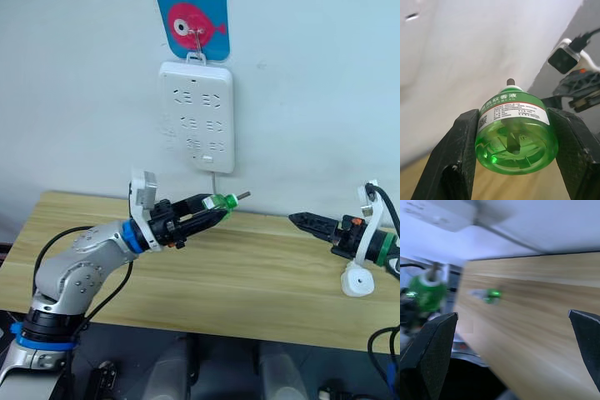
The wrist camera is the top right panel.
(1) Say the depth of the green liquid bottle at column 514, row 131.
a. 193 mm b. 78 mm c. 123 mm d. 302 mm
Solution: b. 78 mm
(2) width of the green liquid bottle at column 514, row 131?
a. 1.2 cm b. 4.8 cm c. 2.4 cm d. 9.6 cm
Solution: b. 4.8 cm
